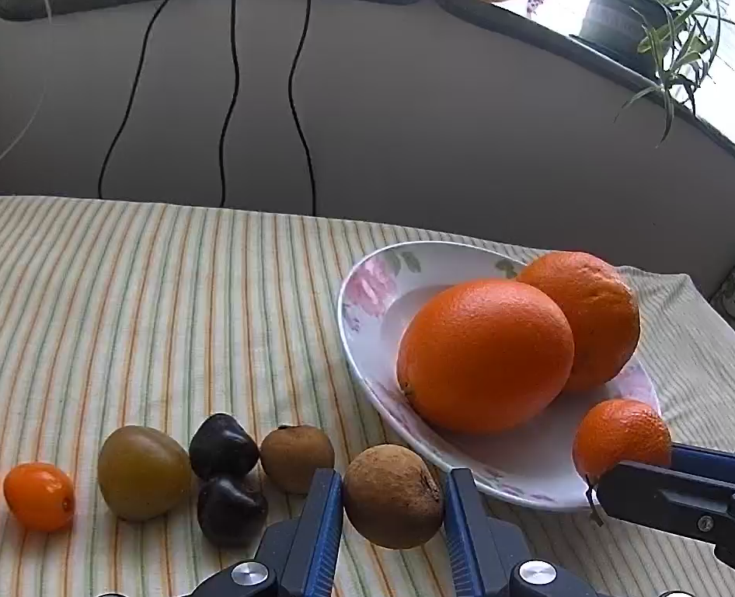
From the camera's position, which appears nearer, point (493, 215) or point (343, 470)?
point (343, 470)

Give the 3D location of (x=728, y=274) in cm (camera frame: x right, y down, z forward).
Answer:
(69.4, -7.2, 73.4)

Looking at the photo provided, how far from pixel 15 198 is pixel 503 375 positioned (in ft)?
1.118

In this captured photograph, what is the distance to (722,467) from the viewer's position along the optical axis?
0.132 meters

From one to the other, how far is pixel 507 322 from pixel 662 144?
0.551 meters

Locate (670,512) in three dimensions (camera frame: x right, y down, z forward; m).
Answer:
(0.089, 0.060, 0.109)

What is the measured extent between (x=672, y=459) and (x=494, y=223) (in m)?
0.469

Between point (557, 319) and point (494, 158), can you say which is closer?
point (557, 319)

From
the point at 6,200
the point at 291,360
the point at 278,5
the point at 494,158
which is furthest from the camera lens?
the point at 494,158

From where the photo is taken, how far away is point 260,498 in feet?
0.490

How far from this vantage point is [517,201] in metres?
0.570

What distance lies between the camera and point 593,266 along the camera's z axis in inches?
8.79

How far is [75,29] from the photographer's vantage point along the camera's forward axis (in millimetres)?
336

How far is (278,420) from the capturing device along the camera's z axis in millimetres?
196

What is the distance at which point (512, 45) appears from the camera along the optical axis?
443mm

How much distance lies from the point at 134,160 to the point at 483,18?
1.232 feet

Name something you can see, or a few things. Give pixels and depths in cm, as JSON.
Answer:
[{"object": "brown fruit", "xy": [393, 497], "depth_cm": 10.6}]

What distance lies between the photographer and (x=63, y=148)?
396mm
